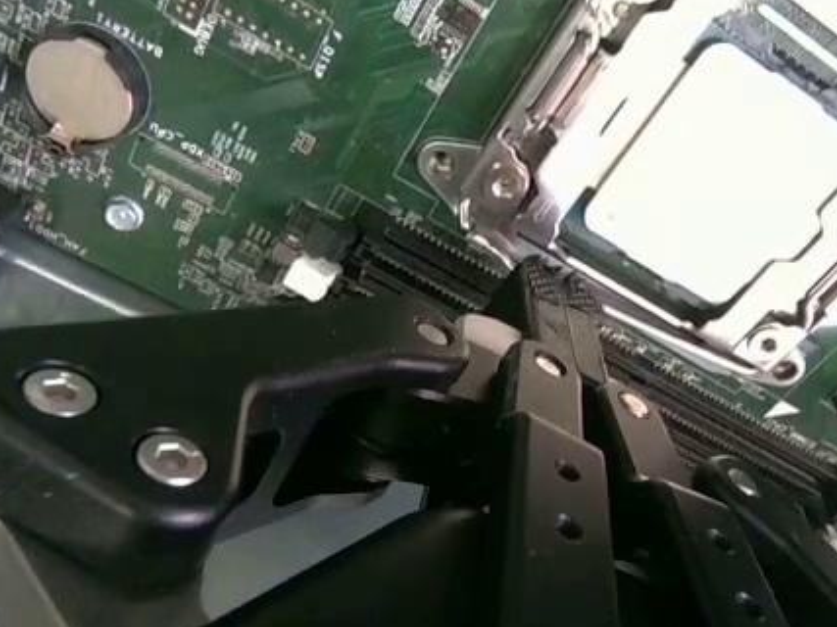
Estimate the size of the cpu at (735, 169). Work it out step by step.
Real size ≈ 4.4 cm
Edges: (660, 275), (796, 86)
Size in pixels = √((796 - 660)² + (275 - 86)²) = 233 px
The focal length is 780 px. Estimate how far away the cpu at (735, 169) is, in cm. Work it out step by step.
Distance from the camera = focal length · real size / size in pixels = 780 · 4.4 / 233 = 14.7 cm
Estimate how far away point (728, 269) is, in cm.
16.2
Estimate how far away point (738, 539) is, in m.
0.095
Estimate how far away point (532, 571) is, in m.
0.074
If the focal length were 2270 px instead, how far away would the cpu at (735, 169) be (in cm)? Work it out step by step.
Distance from the camera = focal length · real size / size in pixels = 2270 · 4.4 / 233 = 42.9 cm
